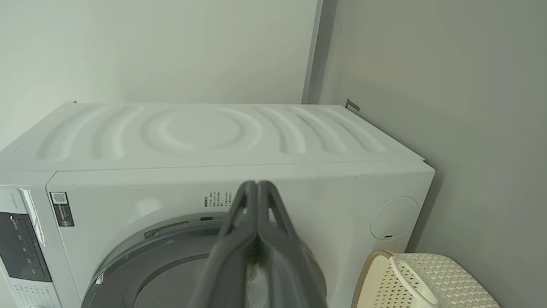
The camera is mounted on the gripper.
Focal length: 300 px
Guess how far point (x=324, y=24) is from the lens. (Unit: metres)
1.162
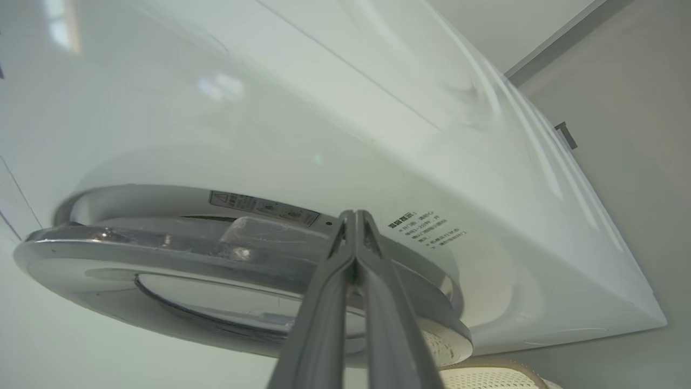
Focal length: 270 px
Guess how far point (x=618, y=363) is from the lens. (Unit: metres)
0.362
